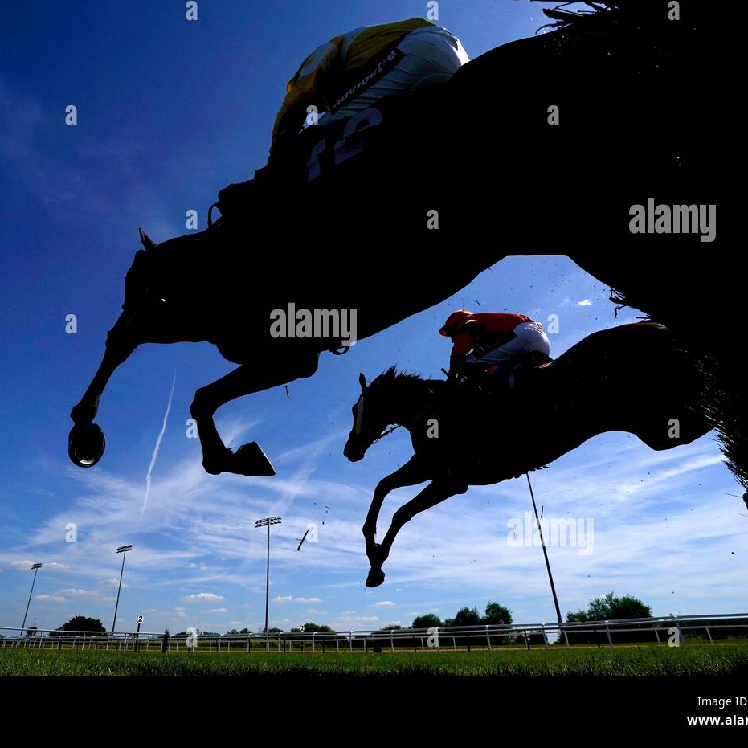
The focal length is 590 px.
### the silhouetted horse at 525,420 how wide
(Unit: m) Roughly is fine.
That'd be about 0.6 m.

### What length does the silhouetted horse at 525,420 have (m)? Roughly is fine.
That's around 2.4 m.

